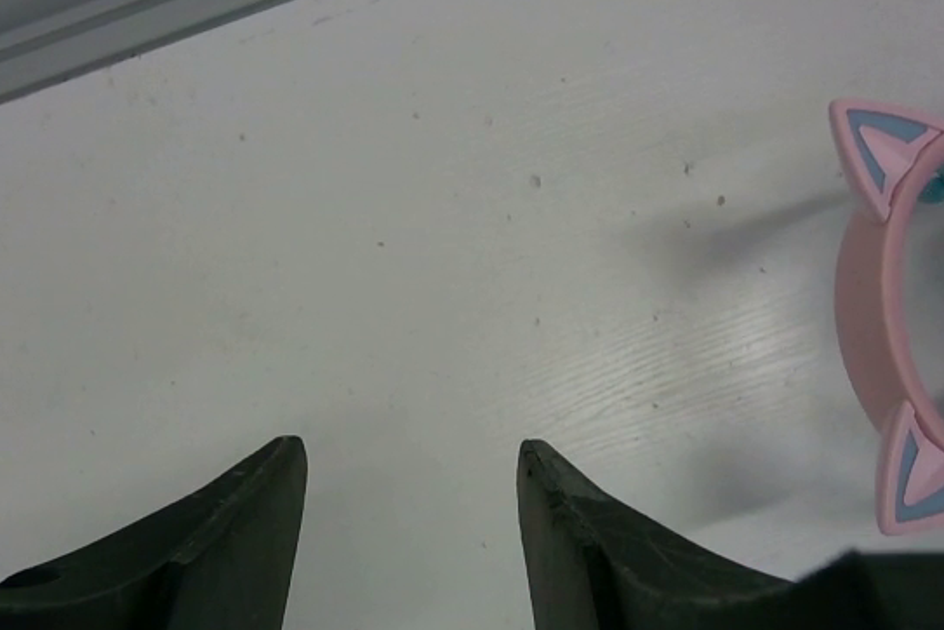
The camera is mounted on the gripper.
How far sideways must you move the gripper to be aligned with the headband at pixel (882, 324)?
(a) left: 182 mm (b) right: 182 mm
b

If the gripper were to line up with the metal rail at pixel (134, 28), would it shift left or right?
(a) left (b) right
a

After going 300 mm forward, am I still short of the metal rail at pixel (134, 28)?
(a) Yes (b) No
a

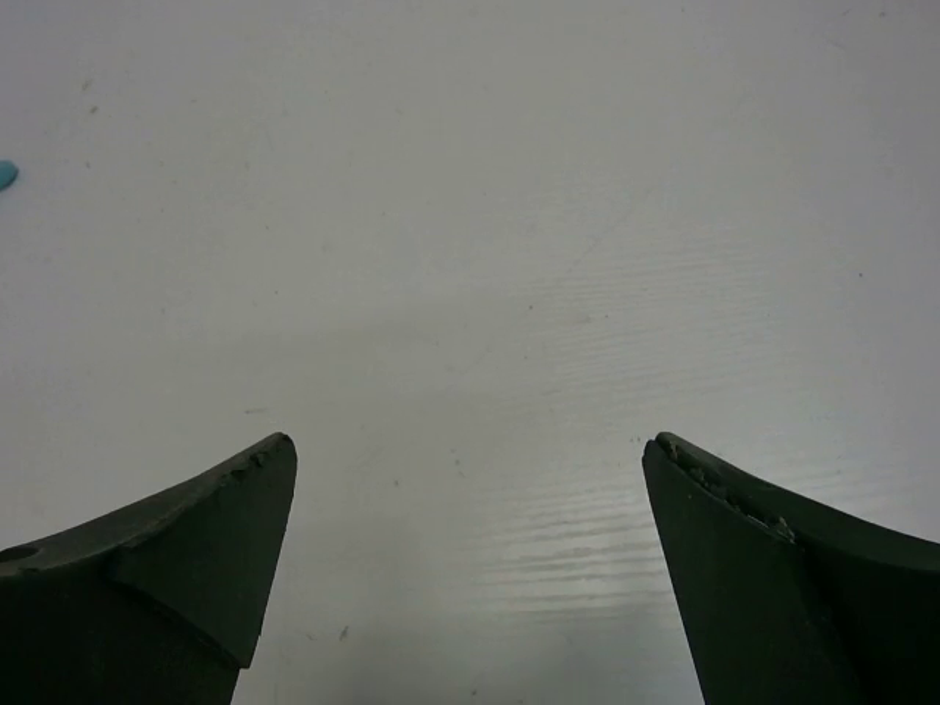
How far sideways must you move the gripper to be aligned with the blue plug at pixel (6, 174)?
(a) left: 279 mm (b) right: 279 mm
a

After going 400 mm forward, am I still short of the blue plug at pixel (6, 174)?
(a) Yes (b) No
b

